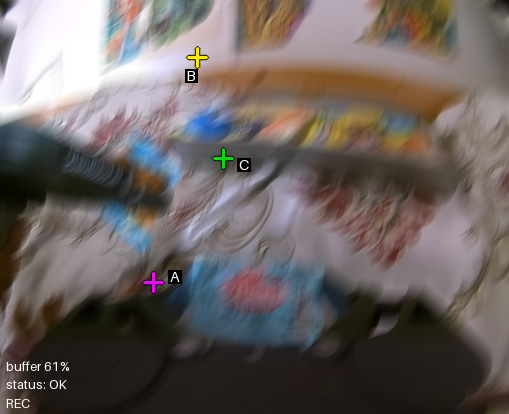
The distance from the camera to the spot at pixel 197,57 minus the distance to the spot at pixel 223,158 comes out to twenty-three centimetres.
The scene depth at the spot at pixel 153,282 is eighteen centimetres.
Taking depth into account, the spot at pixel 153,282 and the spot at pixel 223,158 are sixteen centimetres apart.
